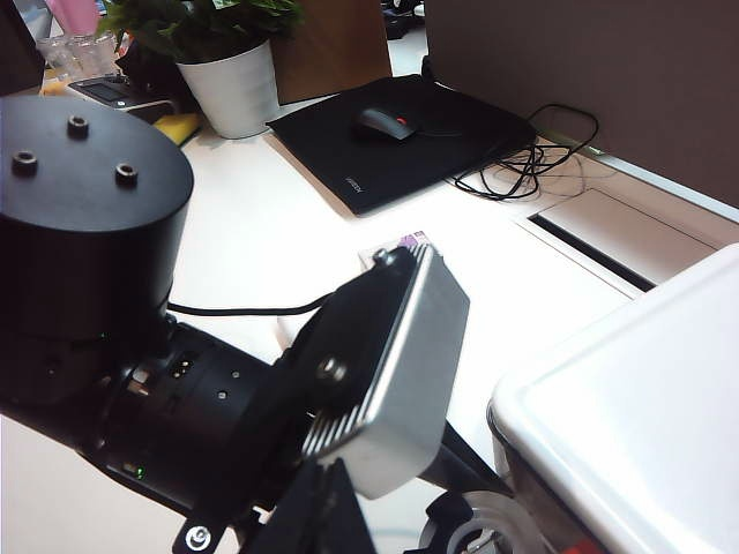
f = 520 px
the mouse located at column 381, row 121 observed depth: 74.0 cm
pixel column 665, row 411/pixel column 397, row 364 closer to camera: pixel column 397, row 364
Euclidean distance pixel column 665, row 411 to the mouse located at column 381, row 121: 61.0 cm
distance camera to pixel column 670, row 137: 53.0 cm
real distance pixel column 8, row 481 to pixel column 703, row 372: 50.1 cm
